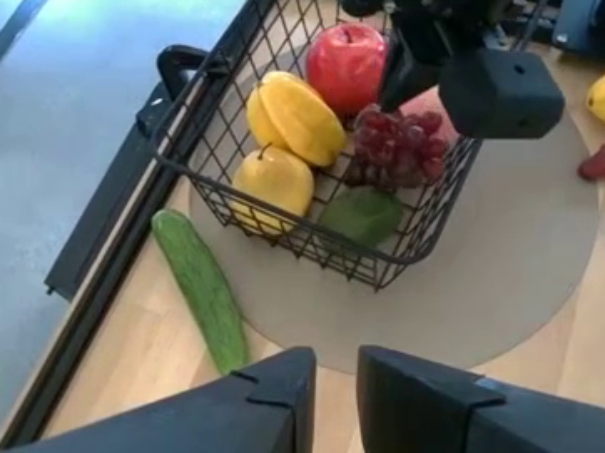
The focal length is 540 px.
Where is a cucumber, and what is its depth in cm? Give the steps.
Pixel: (191, 261)
Edges: (184, 297), (225, 277)
Apparent size = √((225 - 184)² + (297 - 277)²) = 46 px
Physical size ≈ 3.9 cm
Depth = focal length · physical size / apparent size = 540 · 3.9 / 46 = 45.8 cm
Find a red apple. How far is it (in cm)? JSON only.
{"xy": [346, 52], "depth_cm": 49.5}
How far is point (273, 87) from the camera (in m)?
0.467
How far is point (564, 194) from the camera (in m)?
0.499
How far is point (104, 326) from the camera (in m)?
0.492
